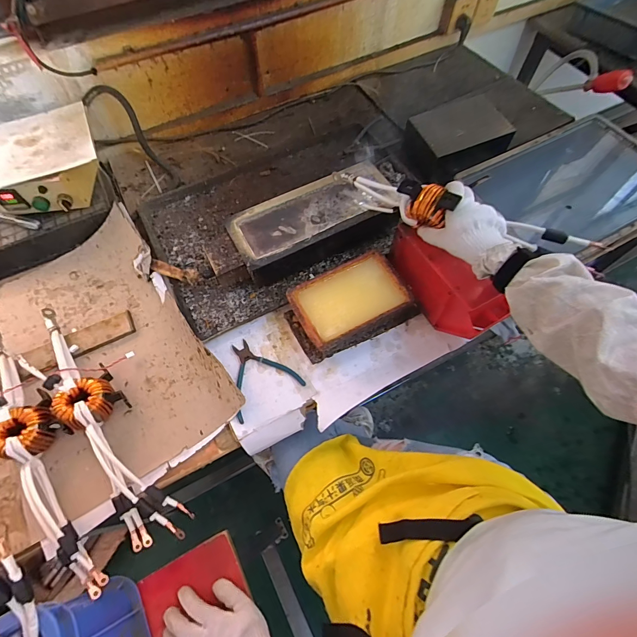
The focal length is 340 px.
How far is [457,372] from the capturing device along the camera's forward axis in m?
1.531

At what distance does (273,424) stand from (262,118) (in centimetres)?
85.1

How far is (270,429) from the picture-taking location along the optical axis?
1.911 feet

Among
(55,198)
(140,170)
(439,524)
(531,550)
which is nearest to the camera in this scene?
(531,550)

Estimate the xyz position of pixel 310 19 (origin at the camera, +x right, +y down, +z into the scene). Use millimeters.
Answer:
(-20, -776, 888)

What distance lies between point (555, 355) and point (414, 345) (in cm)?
24.5

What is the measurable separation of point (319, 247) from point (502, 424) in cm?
122.6

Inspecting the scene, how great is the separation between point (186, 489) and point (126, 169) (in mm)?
996

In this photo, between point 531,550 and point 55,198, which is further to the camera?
point 55,198

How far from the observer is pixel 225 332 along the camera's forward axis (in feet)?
2.146

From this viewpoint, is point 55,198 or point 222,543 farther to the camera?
point 55,198

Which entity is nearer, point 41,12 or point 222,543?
point 222,543

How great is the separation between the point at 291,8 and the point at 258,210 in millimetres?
560

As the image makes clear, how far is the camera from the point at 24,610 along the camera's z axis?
14.65 inches

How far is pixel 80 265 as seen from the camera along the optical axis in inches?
30.06

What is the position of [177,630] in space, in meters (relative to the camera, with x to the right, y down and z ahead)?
(-0.210, 0.466, 0.512)

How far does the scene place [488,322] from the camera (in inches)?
22.81

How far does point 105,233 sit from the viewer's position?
76.6cm

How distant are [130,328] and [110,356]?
65 millimetres

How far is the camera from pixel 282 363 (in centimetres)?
63.5

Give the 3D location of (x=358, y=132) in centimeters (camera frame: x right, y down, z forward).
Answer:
(10.4, -48.2, 88.8)

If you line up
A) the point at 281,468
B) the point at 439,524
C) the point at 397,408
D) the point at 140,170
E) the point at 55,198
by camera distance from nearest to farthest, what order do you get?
the point at 439,524 < the point at 281,468 < the point at 55,198 < the point at 140,170 < the point at 397,408

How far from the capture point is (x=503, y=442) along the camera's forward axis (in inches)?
54.72
